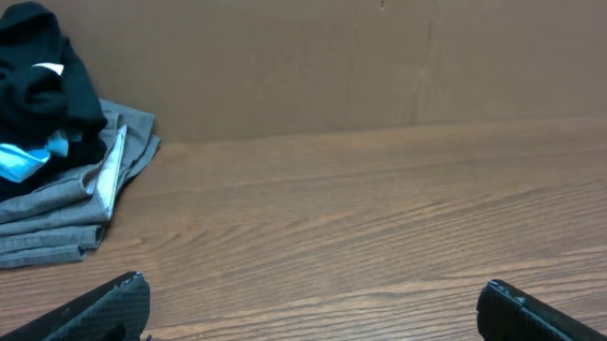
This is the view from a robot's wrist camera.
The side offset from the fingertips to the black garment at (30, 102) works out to 267 millimeters left.
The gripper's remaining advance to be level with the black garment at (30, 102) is 245 millimeters.
